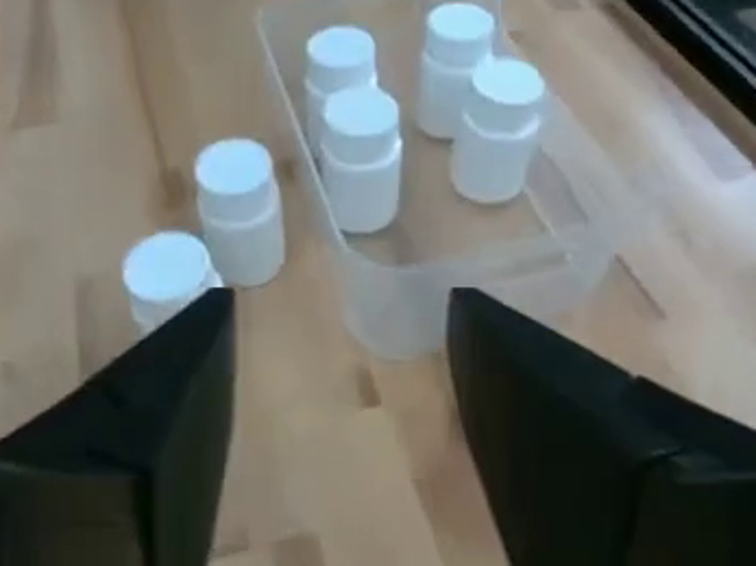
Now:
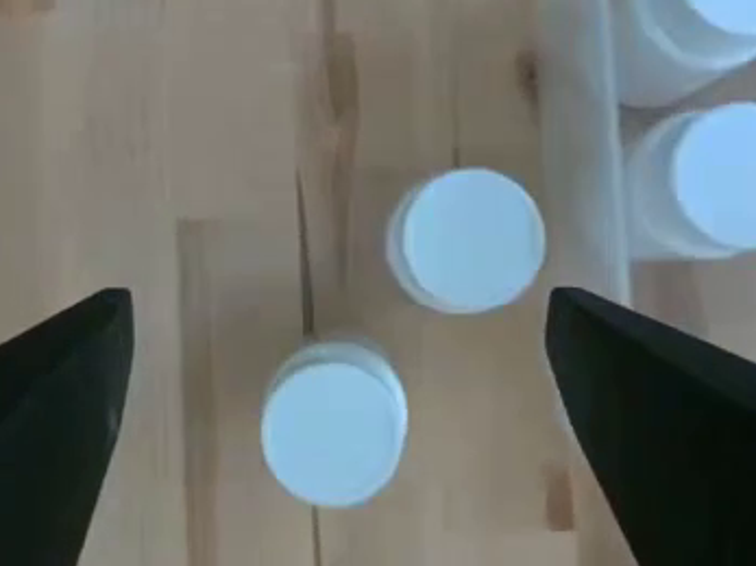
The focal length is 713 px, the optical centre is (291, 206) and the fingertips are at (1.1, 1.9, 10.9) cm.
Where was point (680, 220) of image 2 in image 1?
[333, 135]
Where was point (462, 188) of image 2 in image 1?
[223, 151]
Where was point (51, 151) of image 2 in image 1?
out of view
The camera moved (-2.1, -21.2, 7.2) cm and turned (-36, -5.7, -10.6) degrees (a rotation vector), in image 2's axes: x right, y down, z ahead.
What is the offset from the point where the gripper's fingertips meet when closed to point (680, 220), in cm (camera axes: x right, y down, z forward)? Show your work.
In image 1: (333, 135)
Lens distortion: small
Corrected for the turn = (333, 135) rotated by (36, 5.7, 10.6) degrees = (502, -409)
Shift in y = -409 - 220 = -629 px
Pixels from centre = -409 - 206 = -615 px
Depth = (focal length * move down - pixels from centre * move ahead) / shift = (713 * (-21.2) - (-615) * 7.2) / (-629) = (-15115.6 - (-4428)) / (-629) = -10687.6 / (-629) = 17.0 cm
Right of the camera = (x - centre x) * depth / focal length = (680 - 291) * 17.0 / 713 = 9.3 cm
Down from the camera = (y - centre y) * depth / focal length = (220 - 206) * 17.0 / 713 = 0.3 cm
From the fingertips = (right, down, depth) - fingertips = (9.3, 0.3, 17.0) - (1.1, 1.9, 10.9) = (8.2, -1.6, 6.1) cm
Would closing now pinch that exact spot? no
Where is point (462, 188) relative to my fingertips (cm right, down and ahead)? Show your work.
In image 1: (223, 151)
Lens distortion: small
Corrected for the turn = (223, 151) rotated by (36, 5.7, 10.6) degrees = (353, -406)
Shift in y = -406 - 188 = -594 px
Pixels from centre = -406 - 206 = -612 px
Depth = (focal length * move down - pixels from centre * move ahead) / shift = (713 * (-21.2) - (-612) * 7.2) / (-594) = (-15115.6 - (-4406.4)) / (-594) = -10709.2 / (-594) = 18.0 cm
Right of the camera = (x - centre x) * depth / focal length = (462 - 291) * 18.0 / 713 = 4.3 cm
Down from the camera = (y - centre y) * depth / focal length = (188 - 206) * 18.0 / 713 = -0.5 cm
From the fingertips = (right, down, depth) - fingertips = (4.3, -0.5, 18.0) - (1.1, 1.9, 10.9) = (3.2, -2.4, 7.1) cm
Would closing now pinch that exact spot? no
